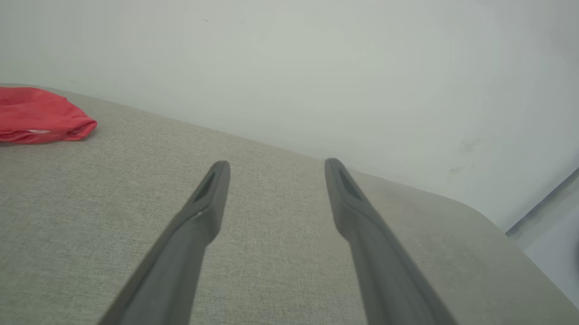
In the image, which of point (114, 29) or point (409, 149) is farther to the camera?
point (409, 149)

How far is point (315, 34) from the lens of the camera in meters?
0.528

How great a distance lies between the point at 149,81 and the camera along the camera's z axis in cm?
54.5

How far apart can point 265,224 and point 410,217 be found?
11.11 inches

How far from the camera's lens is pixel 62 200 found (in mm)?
219

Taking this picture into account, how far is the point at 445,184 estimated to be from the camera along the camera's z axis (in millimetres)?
828

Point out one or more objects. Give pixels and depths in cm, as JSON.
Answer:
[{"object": "garment", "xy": [22, 117], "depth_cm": 25.2}]

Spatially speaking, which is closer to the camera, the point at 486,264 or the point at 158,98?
the point at 486,264

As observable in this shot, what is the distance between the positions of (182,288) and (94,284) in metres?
0.175

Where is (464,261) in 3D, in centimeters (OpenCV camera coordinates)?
(27.9, 15.9, 38.3)

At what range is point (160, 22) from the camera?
1.581 ft

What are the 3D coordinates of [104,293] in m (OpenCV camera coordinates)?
(-0.138, 0.099, 0.177)

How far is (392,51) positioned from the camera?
0.568m

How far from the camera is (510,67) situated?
624 mm

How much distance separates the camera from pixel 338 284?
261mm

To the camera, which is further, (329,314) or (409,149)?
(409,149)

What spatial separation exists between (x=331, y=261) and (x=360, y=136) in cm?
47.2

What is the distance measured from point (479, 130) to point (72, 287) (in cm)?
94.6
